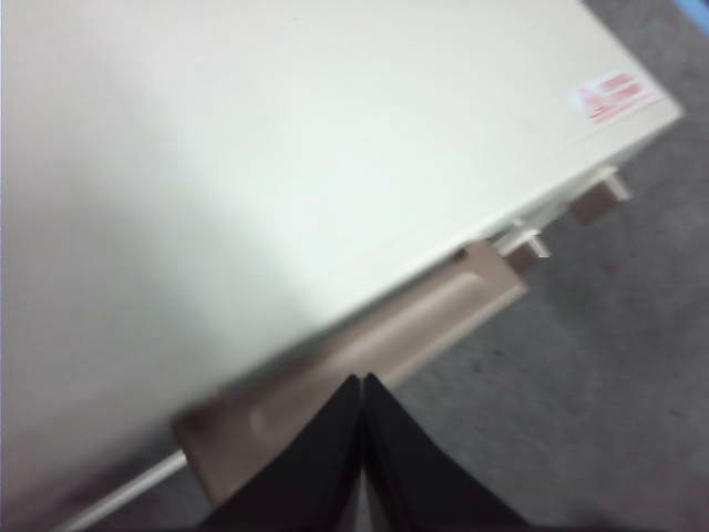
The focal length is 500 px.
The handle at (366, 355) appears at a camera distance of 16.8 centimetres.
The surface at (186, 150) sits 16.0 centimetres from the camera.
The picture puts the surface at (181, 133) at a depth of 16.2 centimetres.
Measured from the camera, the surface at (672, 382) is 44.6 centimetres away.
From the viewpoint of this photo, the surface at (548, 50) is 21.6 centimetres away.
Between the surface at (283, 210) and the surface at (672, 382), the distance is 43.1 centimetres.
